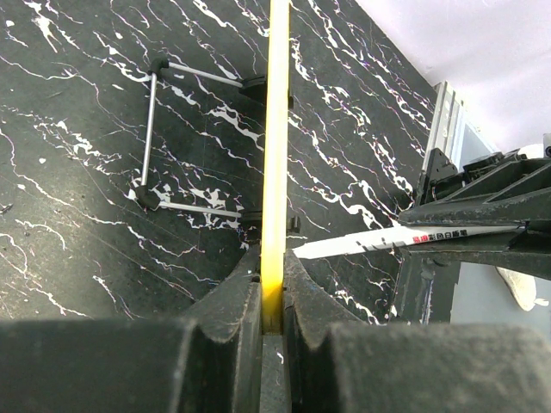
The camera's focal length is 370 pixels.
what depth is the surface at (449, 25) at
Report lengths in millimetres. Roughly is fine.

665

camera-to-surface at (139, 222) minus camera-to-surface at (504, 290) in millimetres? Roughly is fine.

-342

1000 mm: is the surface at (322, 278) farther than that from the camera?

Nope.

